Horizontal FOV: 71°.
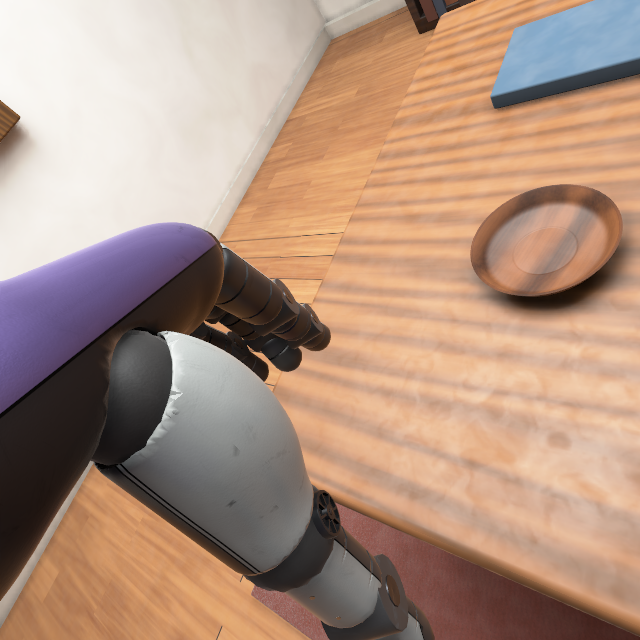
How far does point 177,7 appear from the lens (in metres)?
2.445

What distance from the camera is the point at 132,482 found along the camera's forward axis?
4.89 inches

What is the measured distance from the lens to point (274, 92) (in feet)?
9.844

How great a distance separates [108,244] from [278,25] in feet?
11.303

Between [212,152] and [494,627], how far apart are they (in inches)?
102.14

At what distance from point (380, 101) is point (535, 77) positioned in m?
1.921

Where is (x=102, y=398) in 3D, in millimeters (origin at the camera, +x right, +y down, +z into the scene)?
(-53, 19, 109)

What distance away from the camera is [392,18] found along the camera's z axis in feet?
9.682

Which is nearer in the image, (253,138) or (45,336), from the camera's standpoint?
(45,336)

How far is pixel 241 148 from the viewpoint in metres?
2.830

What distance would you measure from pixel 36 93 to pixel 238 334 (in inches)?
89.55

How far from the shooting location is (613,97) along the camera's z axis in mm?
676

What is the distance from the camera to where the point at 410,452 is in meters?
0.569

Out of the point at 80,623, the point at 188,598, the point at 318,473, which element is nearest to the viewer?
the point at 318,473

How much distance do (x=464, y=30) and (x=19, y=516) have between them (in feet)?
3.986

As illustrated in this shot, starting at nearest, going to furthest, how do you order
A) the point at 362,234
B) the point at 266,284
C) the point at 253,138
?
the point at 266,284 < the point at 362,234 < the point at 253,138

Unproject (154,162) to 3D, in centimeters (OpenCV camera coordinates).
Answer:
(-89.3, -84.9, 240.8)

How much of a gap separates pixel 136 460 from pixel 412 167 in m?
0.843

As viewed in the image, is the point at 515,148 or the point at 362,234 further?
the point at 362,234

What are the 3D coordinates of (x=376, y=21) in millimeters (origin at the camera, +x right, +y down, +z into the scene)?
(388, -2052, 3069)

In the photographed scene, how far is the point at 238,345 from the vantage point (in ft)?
1.118

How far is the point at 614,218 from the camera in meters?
0.543

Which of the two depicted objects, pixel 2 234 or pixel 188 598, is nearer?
pixel 188 598
